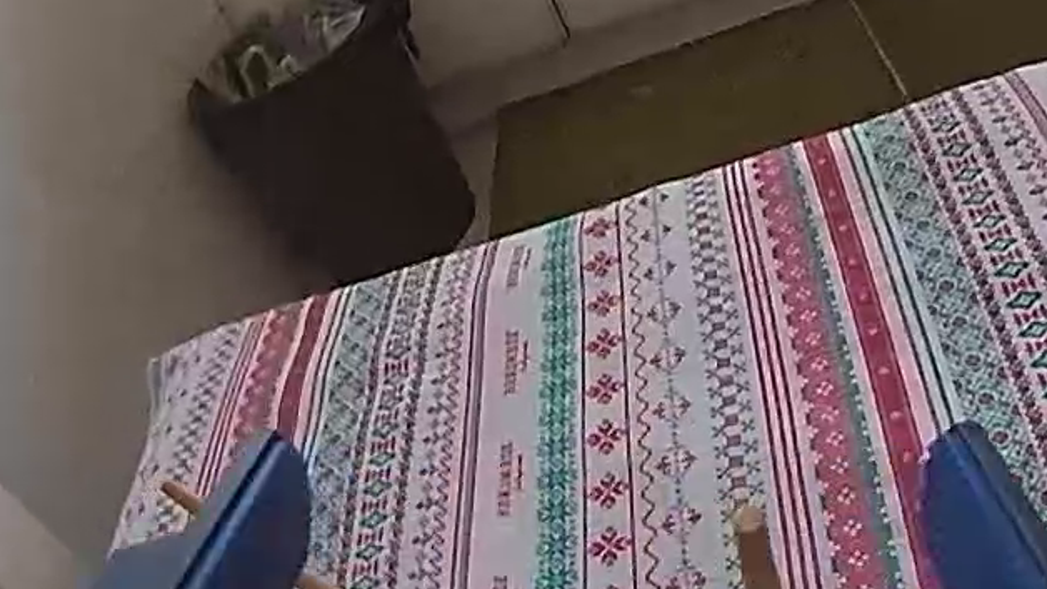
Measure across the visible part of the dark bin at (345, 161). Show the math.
Real size ≈ 23.3 cm
Opposite edges: (263, 211), (424, 92)
Size in the image = √((424 - 263)² + (211 - 92)²) = 200 px
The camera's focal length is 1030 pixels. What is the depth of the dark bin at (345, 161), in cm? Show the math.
Distance from the camera = focal length × real size / size in the image = 1030 × 23.3 / 200 = 120.0 cm
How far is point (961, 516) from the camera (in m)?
0.099
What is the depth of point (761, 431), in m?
0.424
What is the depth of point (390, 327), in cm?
56.0
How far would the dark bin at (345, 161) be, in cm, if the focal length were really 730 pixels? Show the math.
Distance from the camera = focal length × real size / size in the image = 730 × 23.3 / 200 = 85.0 cm
